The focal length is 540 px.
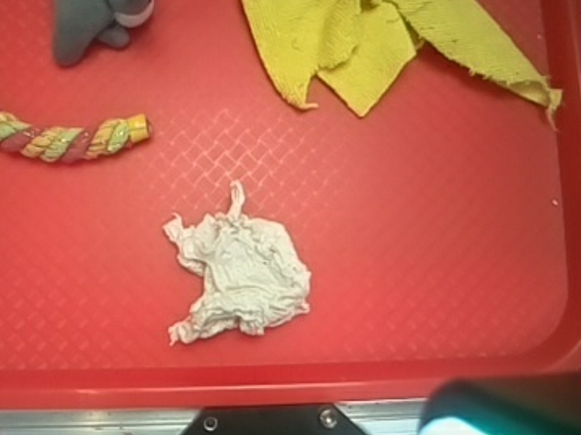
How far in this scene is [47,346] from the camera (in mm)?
257

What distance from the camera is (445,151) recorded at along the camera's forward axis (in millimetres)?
302

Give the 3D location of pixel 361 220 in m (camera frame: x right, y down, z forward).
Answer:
(0.038, 0.002, 0.289)

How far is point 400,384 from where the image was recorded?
26.7 centimetres

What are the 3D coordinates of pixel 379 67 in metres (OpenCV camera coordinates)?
(0.047, -0.079, 0.294)

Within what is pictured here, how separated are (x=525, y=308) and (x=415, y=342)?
64 mm

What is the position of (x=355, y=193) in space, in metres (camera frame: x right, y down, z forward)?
(0.034, -0.013, 0.291)

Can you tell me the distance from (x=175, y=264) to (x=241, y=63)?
11.4 cm

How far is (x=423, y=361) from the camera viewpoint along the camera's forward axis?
0.922 ft

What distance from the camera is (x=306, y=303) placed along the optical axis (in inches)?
10.71

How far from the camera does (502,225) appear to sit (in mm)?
301

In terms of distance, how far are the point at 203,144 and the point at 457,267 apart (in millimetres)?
150

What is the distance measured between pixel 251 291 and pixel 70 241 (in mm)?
98

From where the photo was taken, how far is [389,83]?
0.296 meters

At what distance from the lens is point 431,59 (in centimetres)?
30.8

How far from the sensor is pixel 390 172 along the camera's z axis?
29.6 cm

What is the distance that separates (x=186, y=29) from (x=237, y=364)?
0.596 feet

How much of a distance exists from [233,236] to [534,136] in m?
0.178
